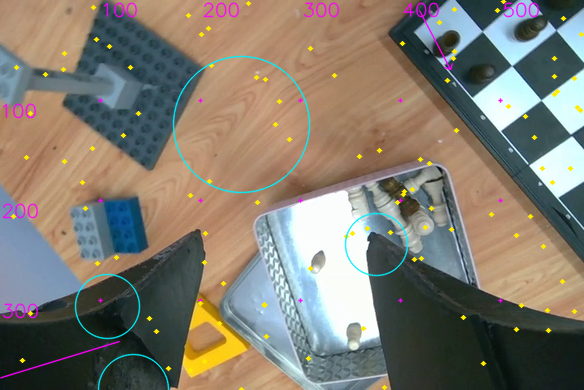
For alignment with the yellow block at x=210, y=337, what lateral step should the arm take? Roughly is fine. left by 10cm
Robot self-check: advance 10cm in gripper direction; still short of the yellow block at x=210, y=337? no
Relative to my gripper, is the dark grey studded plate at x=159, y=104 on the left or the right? left
